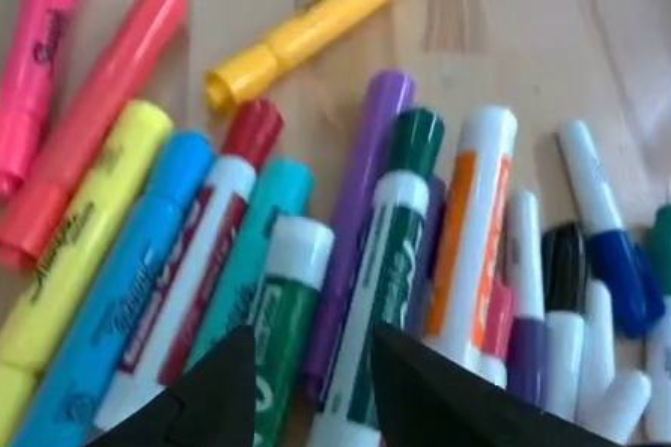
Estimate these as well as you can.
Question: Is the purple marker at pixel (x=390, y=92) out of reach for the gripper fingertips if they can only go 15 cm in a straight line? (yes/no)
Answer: No.

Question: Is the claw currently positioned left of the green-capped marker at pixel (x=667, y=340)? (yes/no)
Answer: Yes.

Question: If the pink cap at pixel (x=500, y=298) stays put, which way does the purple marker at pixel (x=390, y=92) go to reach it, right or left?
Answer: right

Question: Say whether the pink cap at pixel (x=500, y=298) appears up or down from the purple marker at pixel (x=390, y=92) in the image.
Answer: down

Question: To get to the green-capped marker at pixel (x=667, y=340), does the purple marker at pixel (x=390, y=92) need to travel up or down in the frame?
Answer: down

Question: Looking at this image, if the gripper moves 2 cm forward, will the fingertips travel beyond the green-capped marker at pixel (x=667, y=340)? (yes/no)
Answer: No.

